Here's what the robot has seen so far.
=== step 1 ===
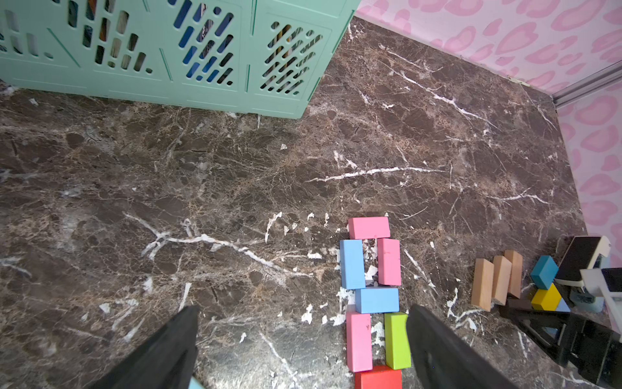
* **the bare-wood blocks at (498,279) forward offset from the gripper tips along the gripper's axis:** 21 centimetres
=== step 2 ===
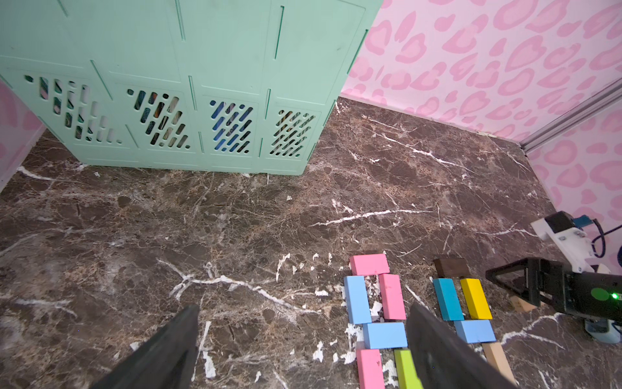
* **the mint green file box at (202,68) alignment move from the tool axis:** Left by 10 centimetres, up by 10 centimetres
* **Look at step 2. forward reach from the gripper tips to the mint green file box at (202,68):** 18 centimetres
